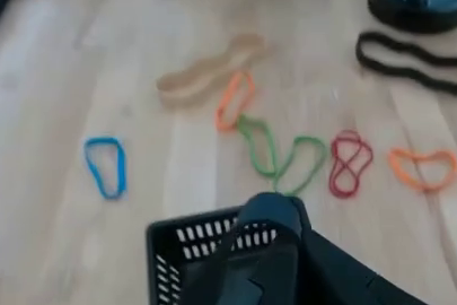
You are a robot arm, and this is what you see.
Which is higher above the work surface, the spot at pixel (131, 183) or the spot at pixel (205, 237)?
the spot at pixel (205, 237)
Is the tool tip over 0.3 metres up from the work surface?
no
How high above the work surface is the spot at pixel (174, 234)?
0.039 metres
